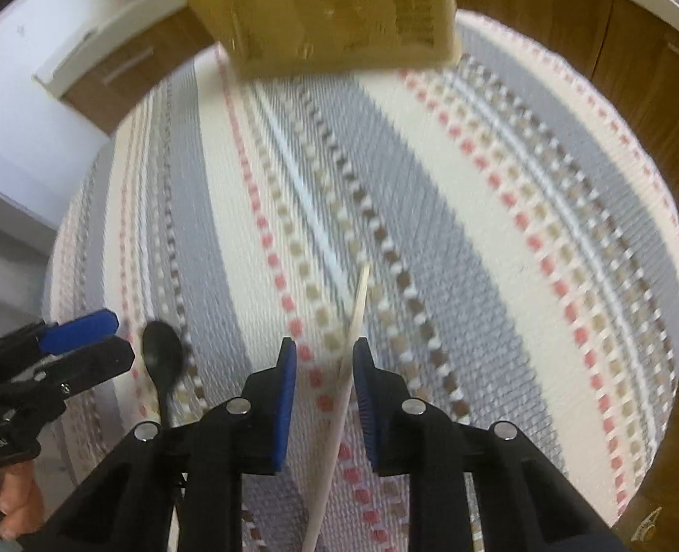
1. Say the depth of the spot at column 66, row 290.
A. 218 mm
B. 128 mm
A.
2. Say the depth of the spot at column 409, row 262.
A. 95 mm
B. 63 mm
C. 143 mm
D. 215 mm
C.
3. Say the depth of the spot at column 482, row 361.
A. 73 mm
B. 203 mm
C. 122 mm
C.
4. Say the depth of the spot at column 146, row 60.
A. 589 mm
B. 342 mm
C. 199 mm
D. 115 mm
B.
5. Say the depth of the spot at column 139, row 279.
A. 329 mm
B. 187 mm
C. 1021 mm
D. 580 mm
B.
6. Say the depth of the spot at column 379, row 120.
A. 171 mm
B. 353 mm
A.
